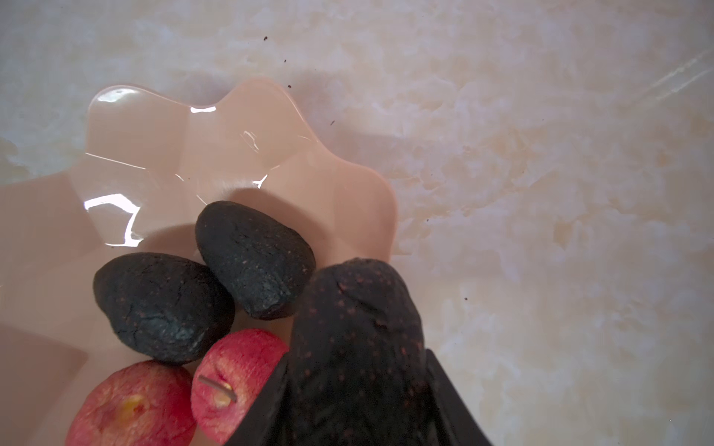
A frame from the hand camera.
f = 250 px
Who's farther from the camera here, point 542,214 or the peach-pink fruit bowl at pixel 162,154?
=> Point 542,214.
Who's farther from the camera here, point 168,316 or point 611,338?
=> Point 611,338.
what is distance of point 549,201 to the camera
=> 209 mm.
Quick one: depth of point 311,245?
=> 187 mm.
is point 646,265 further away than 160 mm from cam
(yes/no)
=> Yes.
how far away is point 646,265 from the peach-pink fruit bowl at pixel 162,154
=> 377 mm.
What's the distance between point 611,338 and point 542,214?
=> 99 mm.
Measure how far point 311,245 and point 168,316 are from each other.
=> 91 mm.
